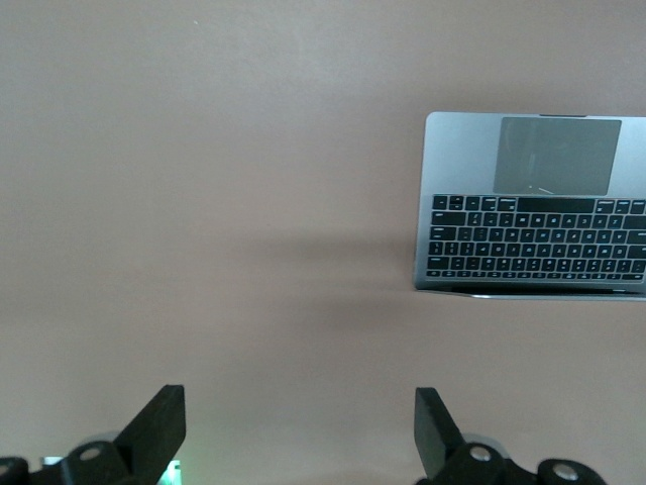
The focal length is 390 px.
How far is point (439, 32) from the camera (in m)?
0.413
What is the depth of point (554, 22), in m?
0.411
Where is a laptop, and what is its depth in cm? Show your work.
Pixel: (532, 199)
Endpoints: (529, 297), (534, 114)
Size in the image = √((534 − 529)² + (297 − 114)²) = 183 px
Actual size ≈ 21.8 cm
Distance from the camera = focal length × actual size / size in the image = 390 × 21.8 / 183 = 46.5 cm
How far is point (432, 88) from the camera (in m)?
0.428
